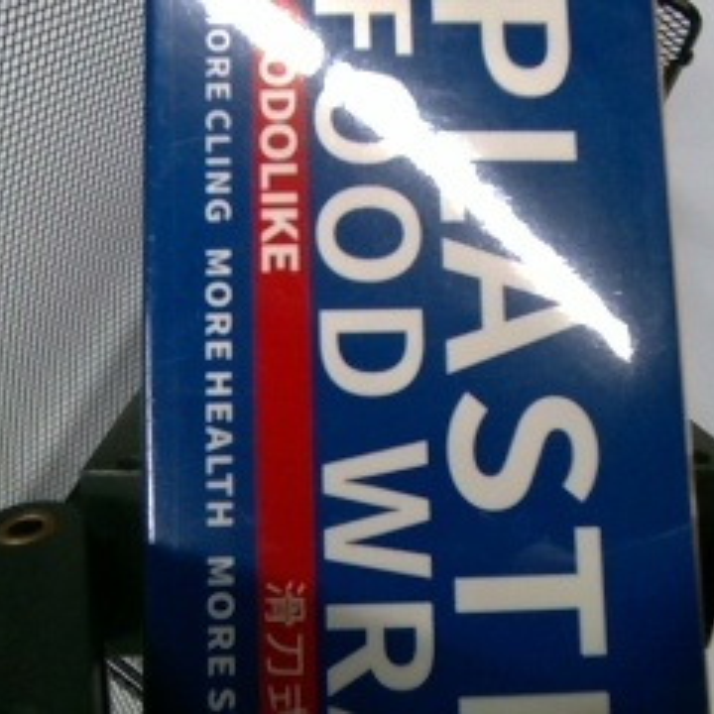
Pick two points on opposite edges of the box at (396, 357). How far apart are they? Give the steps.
True span: about 5.4 cm
Opposite edges: (150, 357), (676, 357)
Span in pixels = 676 - 150 = 526 px
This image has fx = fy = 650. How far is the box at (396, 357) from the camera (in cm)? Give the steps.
Distance = focal length * true span / span in pixels = 650 * 5.4 / 526 = 6.7 cm
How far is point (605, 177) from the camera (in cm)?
6.7
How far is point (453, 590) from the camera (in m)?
0.064
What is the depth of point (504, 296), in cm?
6.6
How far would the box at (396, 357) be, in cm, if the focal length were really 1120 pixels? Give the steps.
Distance = focal length * true span / span in pixels = 1120 * 5.4 / 526 = 11.5 cm
